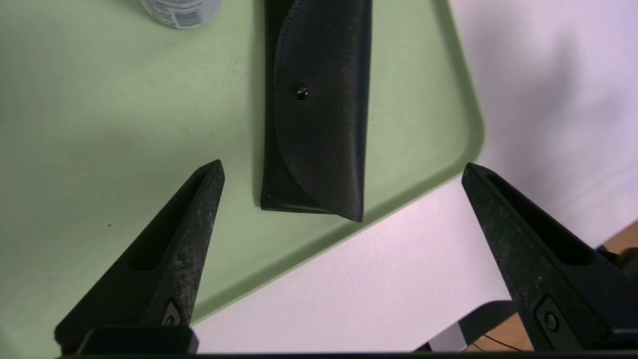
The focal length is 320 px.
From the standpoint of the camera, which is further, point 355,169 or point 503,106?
point 503,106

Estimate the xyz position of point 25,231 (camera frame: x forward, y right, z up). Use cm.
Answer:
(19.8, -18.2, -3.1)

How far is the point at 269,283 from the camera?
237mm

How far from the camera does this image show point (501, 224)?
9.6 centimetres

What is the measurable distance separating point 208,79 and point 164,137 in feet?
0.161

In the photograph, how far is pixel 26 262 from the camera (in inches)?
7.87

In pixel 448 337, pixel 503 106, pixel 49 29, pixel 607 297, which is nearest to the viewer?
pixel 607 297

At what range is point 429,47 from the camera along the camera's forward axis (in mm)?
264

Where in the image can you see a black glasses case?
(319,109)

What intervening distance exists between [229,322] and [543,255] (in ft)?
0.743

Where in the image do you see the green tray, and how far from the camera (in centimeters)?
(99, 99), 20.1 centimeters

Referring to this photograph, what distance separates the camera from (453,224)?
0.296 metres

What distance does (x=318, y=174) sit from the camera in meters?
0.212

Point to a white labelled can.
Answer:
(179, 13)

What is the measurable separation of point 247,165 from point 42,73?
13.2cm

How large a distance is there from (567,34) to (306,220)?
0.310 metres

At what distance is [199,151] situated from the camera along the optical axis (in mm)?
222

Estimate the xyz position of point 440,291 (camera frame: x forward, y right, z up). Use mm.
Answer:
(301, 115, -104)

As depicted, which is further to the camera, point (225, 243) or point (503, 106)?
point (503, 106)

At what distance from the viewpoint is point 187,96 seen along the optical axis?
215mm
